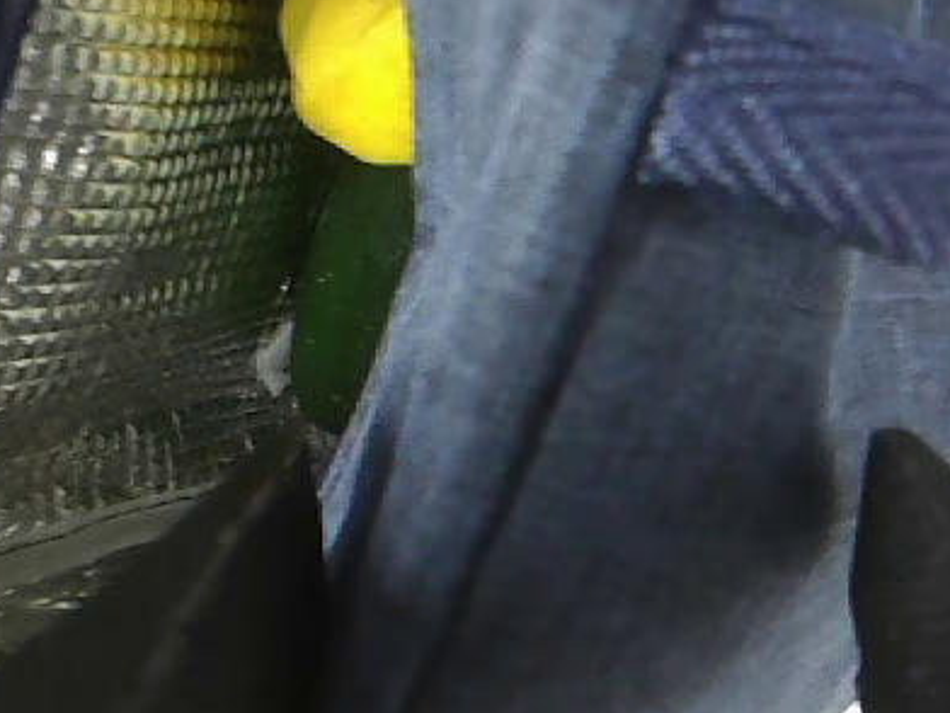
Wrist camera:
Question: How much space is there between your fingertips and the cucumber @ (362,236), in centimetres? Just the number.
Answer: 17.1

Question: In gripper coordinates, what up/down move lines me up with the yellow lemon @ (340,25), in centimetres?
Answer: up by 2.3

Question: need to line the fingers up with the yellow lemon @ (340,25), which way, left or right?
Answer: left

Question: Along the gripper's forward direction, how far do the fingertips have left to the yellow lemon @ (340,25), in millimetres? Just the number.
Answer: 119

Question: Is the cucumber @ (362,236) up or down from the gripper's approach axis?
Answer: down

